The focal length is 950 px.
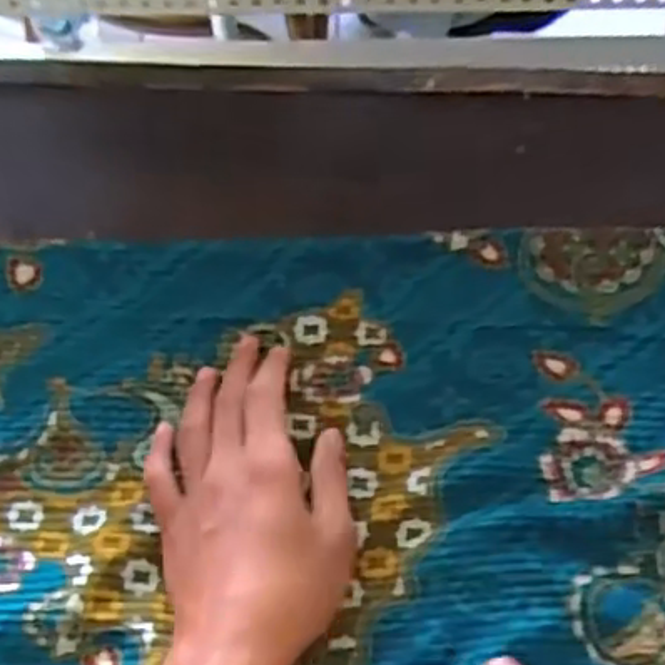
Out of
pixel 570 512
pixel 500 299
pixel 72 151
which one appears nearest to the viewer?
pixel 570 512

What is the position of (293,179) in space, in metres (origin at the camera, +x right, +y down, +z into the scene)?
(-0.025, -0.094, 0.614)

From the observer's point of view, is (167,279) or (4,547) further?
(167,279)

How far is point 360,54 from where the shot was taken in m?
1.186

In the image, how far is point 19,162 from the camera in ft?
1.964

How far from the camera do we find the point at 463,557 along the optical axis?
0.463m

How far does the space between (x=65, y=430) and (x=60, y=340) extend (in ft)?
0.190

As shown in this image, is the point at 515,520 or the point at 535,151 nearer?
the point at 515,520

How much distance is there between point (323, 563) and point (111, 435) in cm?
14.6

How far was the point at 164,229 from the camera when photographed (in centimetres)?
61.3

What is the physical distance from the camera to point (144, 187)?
1.999 feet

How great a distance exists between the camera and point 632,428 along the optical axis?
49.9 cm

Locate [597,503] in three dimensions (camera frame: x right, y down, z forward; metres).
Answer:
(0.131, 0.085, 0.463)

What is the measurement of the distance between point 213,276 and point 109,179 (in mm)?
105

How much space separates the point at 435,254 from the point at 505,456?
0.421 ft

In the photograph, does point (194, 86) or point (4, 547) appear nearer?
point (4, 547)

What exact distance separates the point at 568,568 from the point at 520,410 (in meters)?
0.091

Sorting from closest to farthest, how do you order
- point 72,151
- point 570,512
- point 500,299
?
point 570,512 < point 500,299 < point 72,151

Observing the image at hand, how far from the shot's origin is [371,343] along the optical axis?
52.8cm

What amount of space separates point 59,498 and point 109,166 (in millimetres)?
220

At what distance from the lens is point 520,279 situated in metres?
0.544

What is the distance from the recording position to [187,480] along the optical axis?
1.521 feet

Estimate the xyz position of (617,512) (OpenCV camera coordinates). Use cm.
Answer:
(14.1, 8.9, 46.1)
